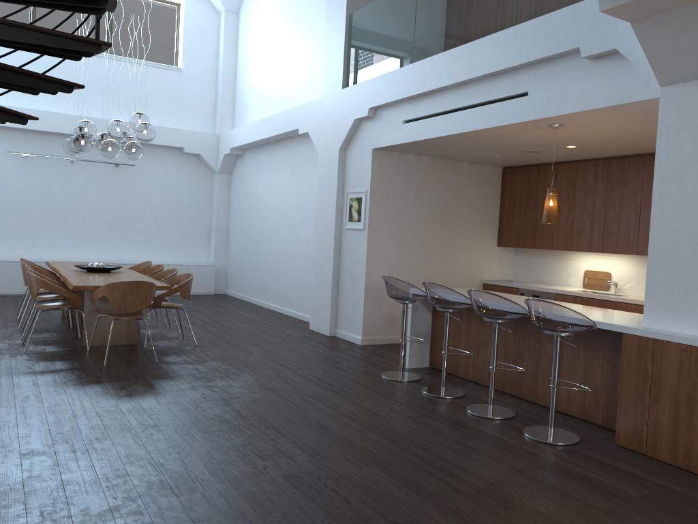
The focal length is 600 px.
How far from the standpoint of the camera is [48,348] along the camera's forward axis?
6.51 meters

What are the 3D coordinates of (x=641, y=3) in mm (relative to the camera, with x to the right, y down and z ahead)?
(1785, -1577, 3694)

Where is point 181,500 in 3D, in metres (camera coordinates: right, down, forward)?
(-0.85, 1.22, 3.08)

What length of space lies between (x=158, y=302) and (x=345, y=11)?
454 centimetres

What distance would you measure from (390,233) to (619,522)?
5.14 metres

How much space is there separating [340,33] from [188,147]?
523 cm

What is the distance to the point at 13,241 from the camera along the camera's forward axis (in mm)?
11128

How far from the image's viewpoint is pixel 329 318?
327 inches

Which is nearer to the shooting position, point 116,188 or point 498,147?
point 498,147

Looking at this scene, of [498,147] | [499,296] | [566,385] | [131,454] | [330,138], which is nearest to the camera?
[131,454]

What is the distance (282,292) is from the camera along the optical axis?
1040 cm

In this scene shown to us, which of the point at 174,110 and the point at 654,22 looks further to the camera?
the point at 174,110

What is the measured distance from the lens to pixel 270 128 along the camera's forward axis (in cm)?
1024

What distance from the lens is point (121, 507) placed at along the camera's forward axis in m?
2.97

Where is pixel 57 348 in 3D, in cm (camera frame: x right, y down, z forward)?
(-315, 94, 653)

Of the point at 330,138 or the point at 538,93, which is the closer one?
the point at 538,93

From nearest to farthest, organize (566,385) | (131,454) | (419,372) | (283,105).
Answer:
(131,454)
(566,385)
(419,372)
(283,105)

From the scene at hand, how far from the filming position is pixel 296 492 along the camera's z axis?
3.25 metres

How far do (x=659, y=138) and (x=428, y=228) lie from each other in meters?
4.12

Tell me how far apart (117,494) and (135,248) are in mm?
9743

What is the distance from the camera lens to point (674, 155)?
4.12 m

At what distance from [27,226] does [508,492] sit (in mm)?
10591

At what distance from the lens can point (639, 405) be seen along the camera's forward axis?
417cm
